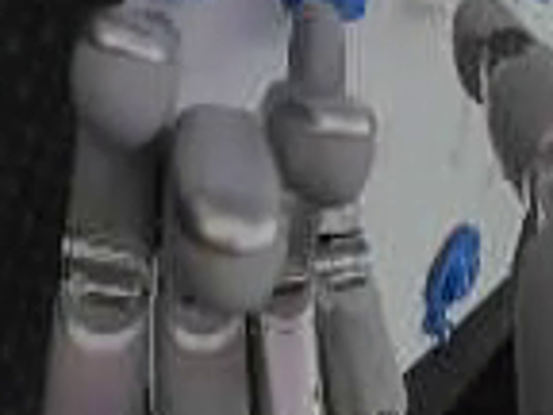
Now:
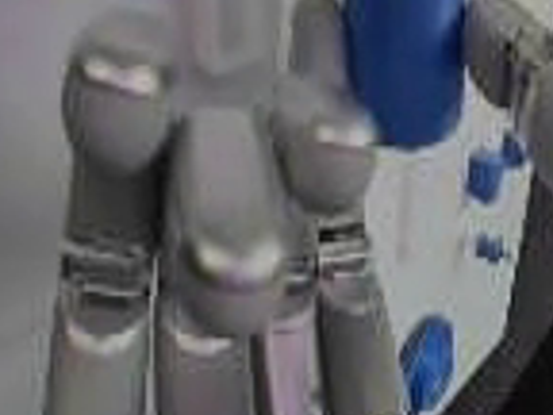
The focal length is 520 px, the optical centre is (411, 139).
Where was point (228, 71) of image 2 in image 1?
out of view
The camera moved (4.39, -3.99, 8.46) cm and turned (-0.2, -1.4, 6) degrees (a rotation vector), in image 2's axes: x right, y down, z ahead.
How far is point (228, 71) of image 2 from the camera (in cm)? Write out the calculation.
Match in image 1: out of view, so can't triangulate
Depth by eye ~ 15.4 cm
